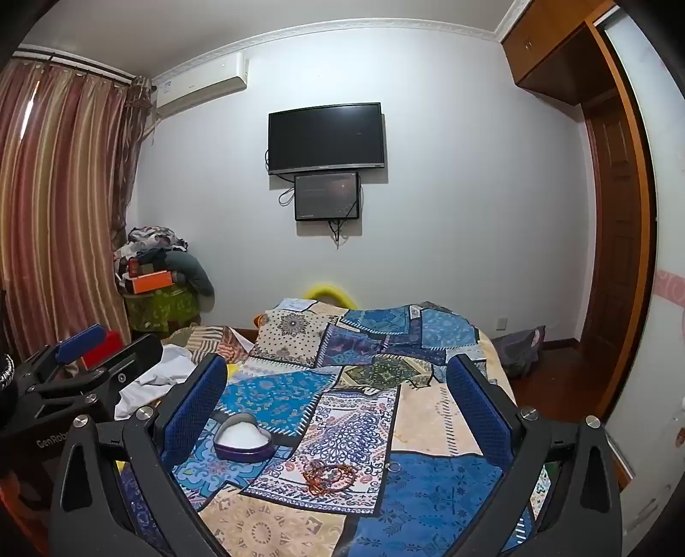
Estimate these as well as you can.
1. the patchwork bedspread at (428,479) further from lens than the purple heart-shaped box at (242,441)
No
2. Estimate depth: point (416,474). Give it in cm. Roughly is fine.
27 cm
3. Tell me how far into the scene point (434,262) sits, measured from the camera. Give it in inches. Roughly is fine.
63 in
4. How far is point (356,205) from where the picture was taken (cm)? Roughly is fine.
153 cm
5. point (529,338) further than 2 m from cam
No
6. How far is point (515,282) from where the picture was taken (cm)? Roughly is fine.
153 cm
